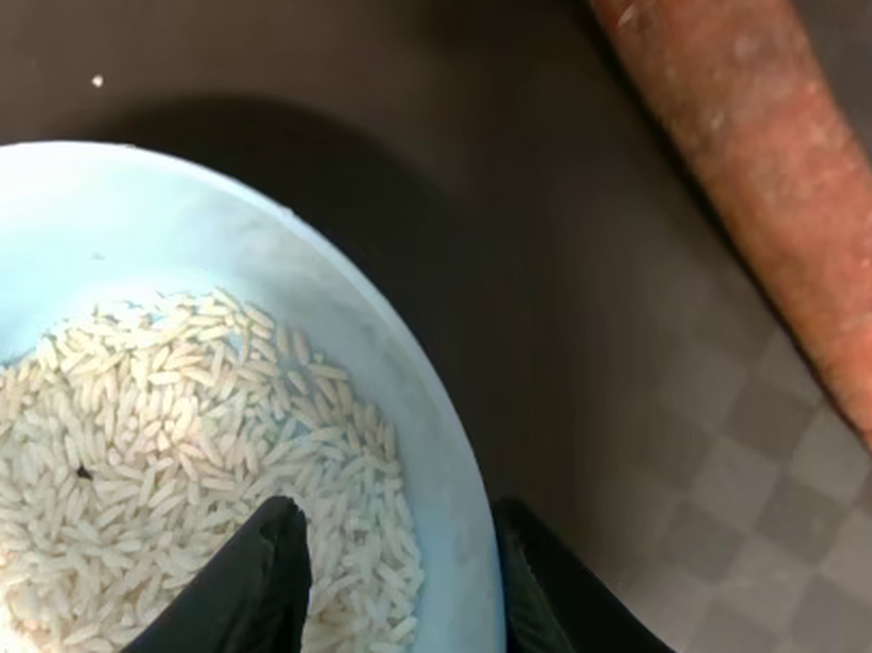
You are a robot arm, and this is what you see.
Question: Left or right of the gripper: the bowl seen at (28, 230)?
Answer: My answer: left.

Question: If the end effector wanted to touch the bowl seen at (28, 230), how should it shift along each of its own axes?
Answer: The gripper should go 5.2 centimeters to the left, 3.4 centimeters up and 2.5 centimeters forward.

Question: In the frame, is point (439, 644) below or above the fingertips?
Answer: Point (439, 644) appears below the fingertips in the frame.

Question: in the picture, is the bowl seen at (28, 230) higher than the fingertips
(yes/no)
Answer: Yes.

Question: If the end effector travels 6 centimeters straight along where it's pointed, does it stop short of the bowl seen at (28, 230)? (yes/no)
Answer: no

